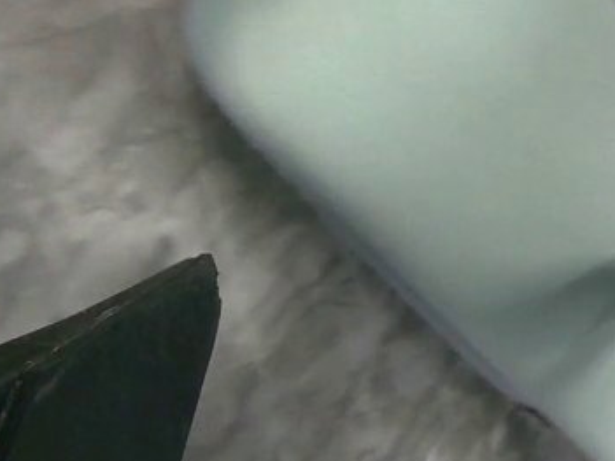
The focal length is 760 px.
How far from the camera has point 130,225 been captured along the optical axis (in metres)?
0.180

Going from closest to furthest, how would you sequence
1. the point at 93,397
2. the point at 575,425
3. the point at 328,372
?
the point at 93,397 → the point at 575,425 → the point at 328,372

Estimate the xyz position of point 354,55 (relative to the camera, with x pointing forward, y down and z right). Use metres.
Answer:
(0.130, -0.030, 0.008)

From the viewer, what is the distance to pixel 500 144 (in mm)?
136

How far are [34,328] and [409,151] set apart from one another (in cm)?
9.5

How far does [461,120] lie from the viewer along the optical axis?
13.4 cm

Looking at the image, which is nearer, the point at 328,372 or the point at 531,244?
the point at 531,244

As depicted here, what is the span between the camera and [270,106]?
0.133 m

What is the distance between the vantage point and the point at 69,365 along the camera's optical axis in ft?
0.338

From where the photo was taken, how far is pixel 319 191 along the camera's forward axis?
14.4cm

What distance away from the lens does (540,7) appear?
0.432ft

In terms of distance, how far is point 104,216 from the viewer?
0.179 m

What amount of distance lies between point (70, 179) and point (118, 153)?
0.011m

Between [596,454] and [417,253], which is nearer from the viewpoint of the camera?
[417,253]

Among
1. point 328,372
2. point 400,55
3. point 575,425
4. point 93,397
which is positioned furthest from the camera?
point 328,372

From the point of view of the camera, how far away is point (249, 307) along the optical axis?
0.190 m

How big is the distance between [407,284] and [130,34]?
0.080 metres

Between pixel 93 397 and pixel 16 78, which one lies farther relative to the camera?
pixel 16 78

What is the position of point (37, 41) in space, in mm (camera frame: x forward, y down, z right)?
(168, -39, -54)

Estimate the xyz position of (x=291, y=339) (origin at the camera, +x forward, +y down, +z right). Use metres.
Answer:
(0.195, 0.027, -0.003)

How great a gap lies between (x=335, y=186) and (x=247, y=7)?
0.035 meters

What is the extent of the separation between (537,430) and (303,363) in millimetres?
75

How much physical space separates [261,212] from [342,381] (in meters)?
0.049
